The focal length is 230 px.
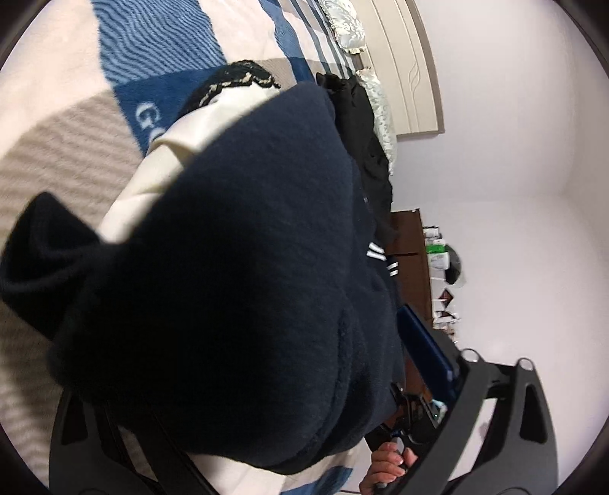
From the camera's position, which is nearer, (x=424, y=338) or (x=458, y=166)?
(x=424, y=338)

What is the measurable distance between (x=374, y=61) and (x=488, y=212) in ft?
5.203

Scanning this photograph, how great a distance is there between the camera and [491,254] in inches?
53.07

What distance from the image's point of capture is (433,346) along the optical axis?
0.071 meters

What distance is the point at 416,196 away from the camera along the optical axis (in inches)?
76.26

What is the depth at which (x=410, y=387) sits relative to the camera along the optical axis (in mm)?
719

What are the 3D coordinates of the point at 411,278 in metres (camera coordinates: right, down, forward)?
(0.538, 0.160, 1.077)

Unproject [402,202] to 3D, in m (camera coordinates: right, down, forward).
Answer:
(0.924, -0.406, 2.020)

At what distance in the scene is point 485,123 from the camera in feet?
4.063

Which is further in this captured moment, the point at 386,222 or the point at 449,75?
the point at 449,75

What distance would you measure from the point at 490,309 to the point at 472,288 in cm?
20.9

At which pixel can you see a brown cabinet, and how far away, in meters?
(412, 259), 1.154 meters

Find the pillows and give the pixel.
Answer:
[345,22]

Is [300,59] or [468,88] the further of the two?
[468,88]

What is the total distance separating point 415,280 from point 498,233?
1.134 metres

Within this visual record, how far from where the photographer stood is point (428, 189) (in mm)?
1855

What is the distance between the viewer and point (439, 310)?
3.543 feet

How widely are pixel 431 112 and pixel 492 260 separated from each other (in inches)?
46.98

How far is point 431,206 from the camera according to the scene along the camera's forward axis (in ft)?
6.453

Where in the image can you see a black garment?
(364, 136)

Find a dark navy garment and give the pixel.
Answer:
(244,267)

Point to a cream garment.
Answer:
[163,168]
